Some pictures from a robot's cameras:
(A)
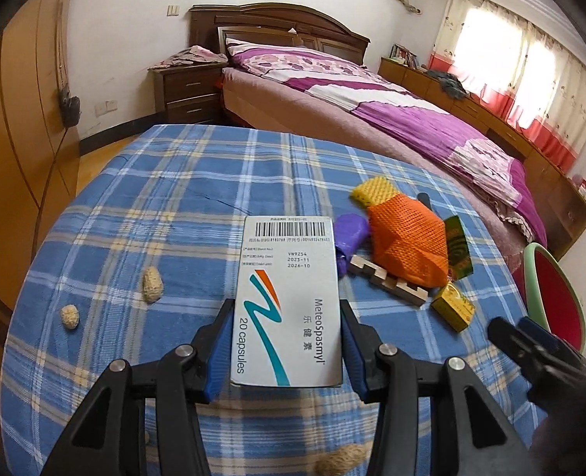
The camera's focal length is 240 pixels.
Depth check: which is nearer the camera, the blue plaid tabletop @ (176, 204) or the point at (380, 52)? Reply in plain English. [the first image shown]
The blue plaid tabletop @ (176, 204).
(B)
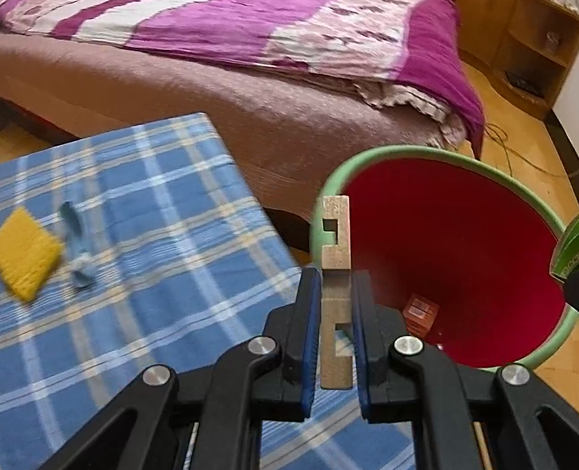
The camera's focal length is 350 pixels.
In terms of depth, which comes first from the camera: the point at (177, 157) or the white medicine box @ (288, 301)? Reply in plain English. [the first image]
That's the white medicine box @ (288, 301).
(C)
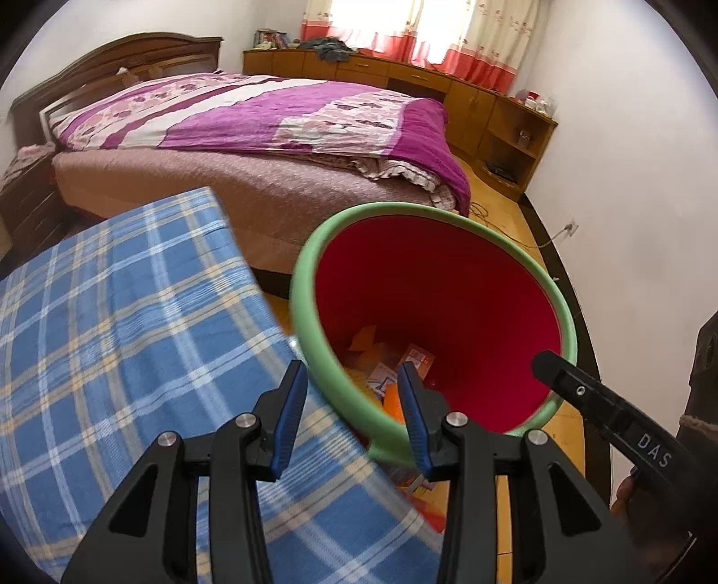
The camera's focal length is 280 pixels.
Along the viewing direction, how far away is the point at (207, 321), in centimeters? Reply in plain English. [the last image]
About 18.4 centimeters from the camera.
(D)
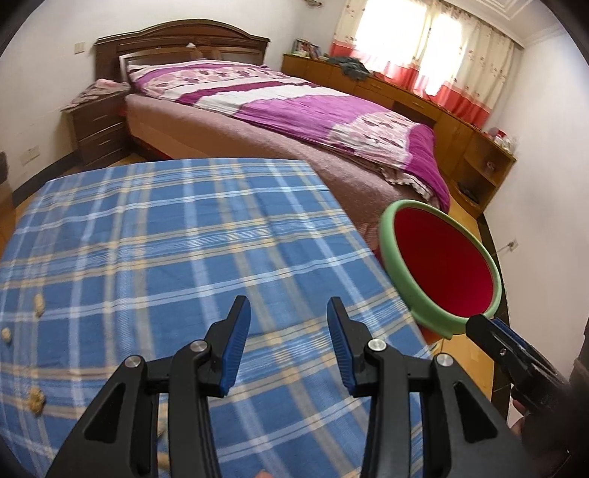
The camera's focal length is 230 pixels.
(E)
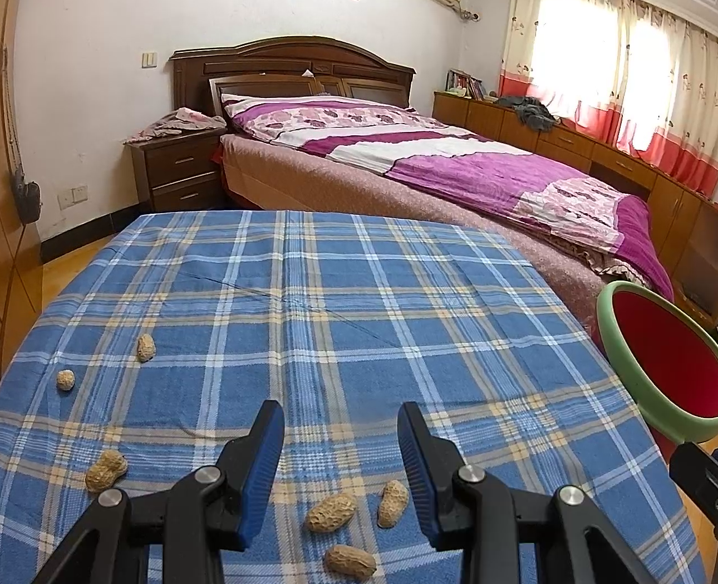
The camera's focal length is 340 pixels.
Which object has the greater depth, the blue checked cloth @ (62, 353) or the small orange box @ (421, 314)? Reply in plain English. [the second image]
The farther one is the small orange box.
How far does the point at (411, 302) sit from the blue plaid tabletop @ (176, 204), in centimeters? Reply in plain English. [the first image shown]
Around 23.1 centimeters, point to point.
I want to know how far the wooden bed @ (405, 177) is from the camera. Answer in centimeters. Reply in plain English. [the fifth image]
Roughly 101.8 centimeters from the viewpoint.
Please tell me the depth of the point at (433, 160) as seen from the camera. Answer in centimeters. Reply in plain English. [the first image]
Roughly 68.3 centimeters.
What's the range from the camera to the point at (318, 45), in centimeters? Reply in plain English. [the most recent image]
It's 192.7 centimeters away.
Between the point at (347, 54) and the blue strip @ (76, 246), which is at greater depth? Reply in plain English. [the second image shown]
The point at (347, 54) is the more distant one.
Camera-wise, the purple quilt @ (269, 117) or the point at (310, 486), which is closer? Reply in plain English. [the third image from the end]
The point at (310, 486) sits closer.
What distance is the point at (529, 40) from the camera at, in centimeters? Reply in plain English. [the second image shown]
It's about 167.0 centimeters away.
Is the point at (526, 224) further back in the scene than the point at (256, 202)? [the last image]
no
